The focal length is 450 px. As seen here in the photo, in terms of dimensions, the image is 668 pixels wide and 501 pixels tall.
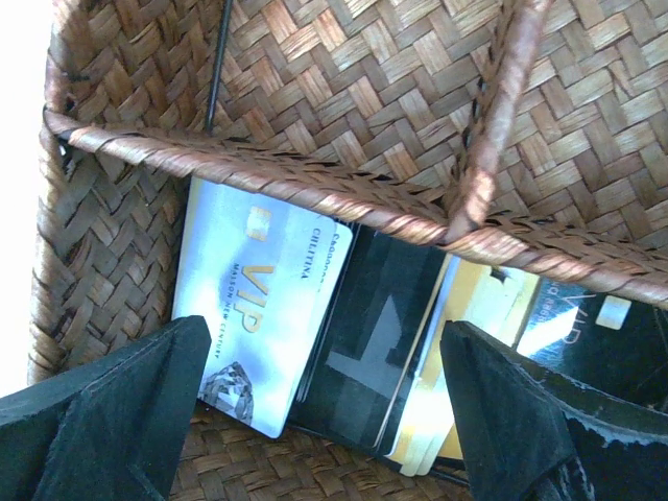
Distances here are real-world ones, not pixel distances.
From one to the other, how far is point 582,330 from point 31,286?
16.8 centimetres

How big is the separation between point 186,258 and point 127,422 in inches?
3.27

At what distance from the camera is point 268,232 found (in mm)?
155

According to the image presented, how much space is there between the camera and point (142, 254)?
0.15 metres

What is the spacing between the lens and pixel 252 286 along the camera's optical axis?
162mm

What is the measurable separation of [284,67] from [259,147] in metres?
0.03

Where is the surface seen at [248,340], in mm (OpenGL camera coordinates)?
(-31, -33, -167)

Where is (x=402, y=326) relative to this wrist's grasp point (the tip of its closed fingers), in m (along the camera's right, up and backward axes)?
(0.028, -0.002, -0.011)

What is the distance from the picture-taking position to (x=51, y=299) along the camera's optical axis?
0.369 feet

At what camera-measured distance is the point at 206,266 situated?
16.7cm

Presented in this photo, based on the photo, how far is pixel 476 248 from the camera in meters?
0.08

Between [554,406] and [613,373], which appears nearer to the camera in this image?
[554,406]

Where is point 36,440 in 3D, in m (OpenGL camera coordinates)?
(-0.044, -0.028, -0.067)

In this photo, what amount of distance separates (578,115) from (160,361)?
0.14 m

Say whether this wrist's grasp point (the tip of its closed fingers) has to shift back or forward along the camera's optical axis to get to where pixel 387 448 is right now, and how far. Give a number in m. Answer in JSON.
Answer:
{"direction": "forward", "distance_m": 0.023}

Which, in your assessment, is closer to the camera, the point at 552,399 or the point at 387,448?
the point at 552,399

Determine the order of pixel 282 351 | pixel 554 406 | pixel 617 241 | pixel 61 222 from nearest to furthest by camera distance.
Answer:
pixel 554 406
pixel 61 222
pixel 617 241
pixel 282 351

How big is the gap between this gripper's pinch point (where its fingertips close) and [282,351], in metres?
0.02

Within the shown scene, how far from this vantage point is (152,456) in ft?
0.35

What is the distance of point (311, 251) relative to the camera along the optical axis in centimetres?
15.1

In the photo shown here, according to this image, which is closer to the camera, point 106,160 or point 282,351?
point 106,160

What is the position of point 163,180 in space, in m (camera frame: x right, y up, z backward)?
(-0.058, 0.024, -0.154)

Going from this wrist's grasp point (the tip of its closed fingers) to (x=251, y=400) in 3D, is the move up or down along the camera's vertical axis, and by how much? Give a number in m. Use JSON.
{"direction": "down", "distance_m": 0.032}

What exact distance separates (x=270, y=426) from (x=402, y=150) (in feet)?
0.37

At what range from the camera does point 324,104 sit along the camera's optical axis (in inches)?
6.33

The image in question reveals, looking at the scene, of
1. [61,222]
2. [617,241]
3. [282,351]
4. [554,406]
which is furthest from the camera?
[282,351]

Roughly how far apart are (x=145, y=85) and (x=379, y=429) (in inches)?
5.57
